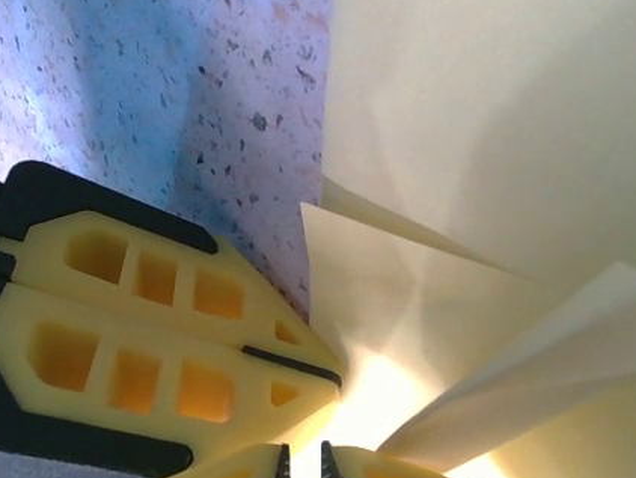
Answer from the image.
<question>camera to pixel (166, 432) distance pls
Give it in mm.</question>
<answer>Roughly 87 mm.</answer>
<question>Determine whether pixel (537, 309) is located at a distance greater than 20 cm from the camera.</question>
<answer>no</answer>
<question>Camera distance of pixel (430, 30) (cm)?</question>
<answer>Its depth is about 7.7 cm.</answer>
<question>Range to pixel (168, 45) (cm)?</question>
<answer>The camera is 11.8 cm from pixel (168, 45).</answer>
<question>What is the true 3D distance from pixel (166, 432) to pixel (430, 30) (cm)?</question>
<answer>Looks like 6.8 cm.</answer>
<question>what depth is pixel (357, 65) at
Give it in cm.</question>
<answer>Depth: 8.7 cm.</answer>
